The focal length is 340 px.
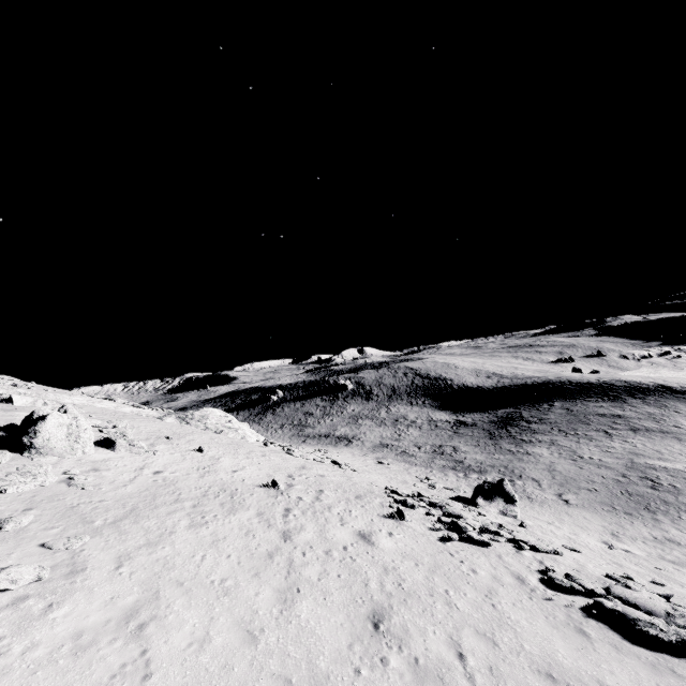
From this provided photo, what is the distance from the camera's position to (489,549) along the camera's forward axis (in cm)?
1460

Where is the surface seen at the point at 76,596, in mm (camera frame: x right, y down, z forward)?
(-6546, 6230, 8430)

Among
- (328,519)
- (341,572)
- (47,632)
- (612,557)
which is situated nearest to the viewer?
(47,632)

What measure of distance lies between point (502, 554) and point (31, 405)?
111 ft

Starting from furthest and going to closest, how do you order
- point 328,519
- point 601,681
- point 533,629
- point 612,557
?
point 612,557 → point 328,519 → point 533,629 → point 601,681

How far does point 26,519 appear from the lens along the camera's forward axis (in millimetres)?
11117

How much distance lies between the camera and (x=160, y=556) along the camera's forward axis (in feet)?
35.0

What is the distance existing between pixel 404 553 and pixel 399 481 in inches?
700

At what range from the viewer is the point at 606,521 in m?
23.6

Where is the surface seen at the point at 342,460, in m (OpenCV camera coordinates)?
(-0.06, 13.68, 39.97)

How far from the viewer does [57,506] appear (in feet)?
41.0

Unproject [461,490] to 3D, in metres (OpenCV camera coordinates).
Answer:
(10.20, 12.70, 29.55)

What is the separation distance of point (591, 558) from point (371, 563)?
1231 cm

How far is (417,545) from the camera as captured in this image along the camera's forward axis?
550 inches

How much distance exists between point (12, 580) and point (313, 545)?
8.38 m

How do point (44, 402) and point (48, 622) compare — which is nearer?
point (48, 622)

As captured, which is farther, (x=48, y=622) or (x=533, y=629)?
(x=533, y=629)

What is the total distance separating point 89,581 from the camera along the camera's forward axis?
9023 millimetres

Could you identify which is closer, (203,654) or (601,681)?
(203,654)

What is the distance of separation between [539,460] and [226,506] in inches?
1405

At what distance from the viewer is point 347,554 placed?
12336mm

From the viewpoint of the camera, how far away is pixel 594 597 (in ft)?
38.1

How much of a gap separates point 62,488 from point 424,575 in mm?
14519
